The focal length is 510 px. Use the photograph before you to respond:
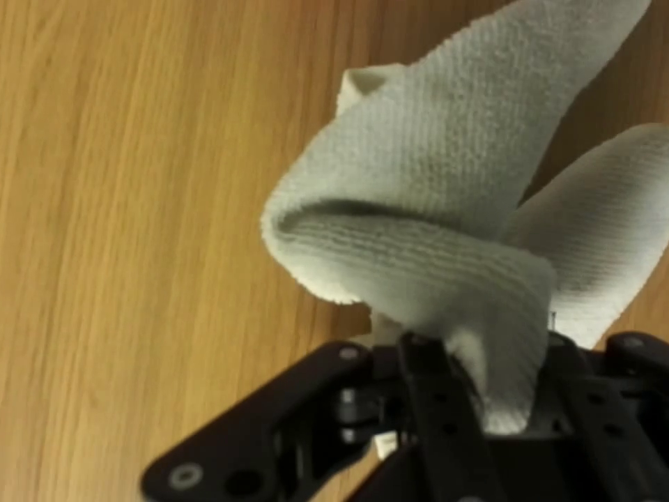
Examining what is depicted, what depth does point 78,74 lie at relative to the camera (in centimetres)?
20.5

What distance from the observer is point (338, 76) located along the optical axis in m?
0.209

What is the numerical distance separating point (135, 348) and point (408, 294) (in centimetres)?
13.3

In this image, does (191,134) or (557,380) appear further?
(191,134)

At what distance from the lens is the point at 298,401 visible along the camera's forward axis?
103mm

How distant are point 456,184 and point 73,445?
187 mm

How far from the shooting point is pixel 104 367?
0.684 feet

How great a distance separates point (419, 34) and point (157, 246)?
138 mm

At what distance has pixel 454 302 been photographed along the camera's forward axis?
12.2 centimetres

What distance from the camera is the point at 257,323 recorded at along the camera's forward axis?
21.1 centimetres

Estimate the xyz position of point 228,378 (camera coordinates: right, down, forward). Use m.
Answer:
(-0.044, 0.053, 0.212)

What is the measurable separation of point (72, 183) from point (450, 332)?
16.3 centimetres

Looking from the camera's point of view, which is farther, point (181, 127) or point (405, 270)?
point (181, 127)

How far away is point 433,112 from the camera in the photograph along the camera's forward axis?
0.401ft

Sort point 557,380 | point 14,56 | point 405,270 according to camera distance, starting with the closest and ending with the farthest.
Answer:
point 557,380, point 405,270, point 14,56

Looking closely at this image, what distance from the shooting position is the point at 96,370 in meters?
0.208

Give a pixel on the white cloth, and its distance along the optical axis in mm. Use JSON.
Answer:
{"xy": [437, 153], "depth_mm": 124}

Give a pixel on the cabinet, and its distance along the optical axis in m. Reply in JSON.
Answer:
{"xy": [102, 243], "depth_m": 0.207}

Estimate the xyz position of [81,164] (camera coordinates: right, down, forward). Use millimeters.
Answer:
(-101, -35, 206)
